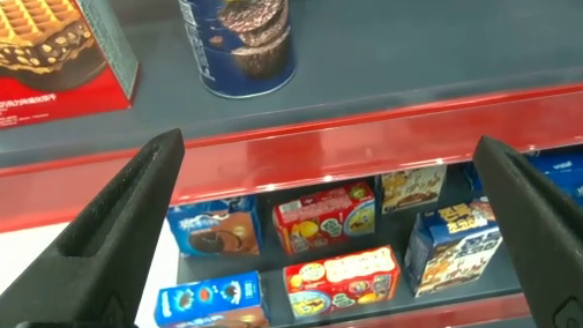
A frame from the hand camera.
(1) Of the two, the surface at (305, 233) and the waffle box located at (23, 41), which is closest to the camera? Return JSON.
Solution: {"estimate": "waffle box located at (23, 41)"}
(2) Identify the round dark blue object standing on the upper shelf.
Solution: It is a cylindrical can with pictures of dark, round snacks on it.
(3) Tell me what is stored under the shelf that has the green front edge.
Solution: The front edge is red; snack boxes are under it.
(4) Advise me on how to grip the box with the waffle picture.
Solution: Grip it gently by opposite sides so the cardboard doesn't get crushed.
